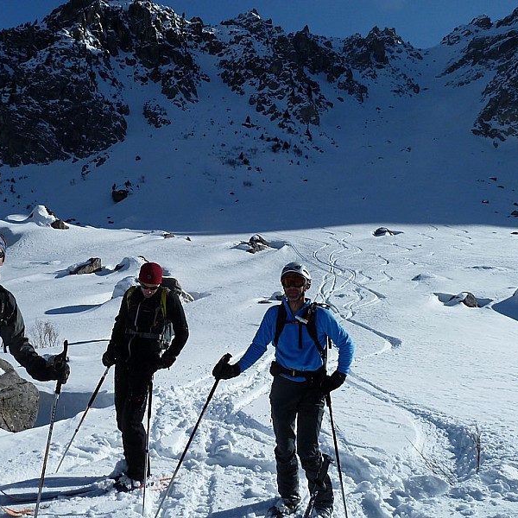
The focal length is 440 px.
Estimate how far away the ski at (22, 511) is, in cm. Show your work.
Endpoints: (1, 508), (39, 509)
Physical span ≈ 30.7 cm
Apparent span = sqrt((39 - 1)^2 + (509 - 508)^2) = 38 px
Distance from the camera = focal length * physical span / apparent span = 440 * 30.7 / 38 = 355.5 cm
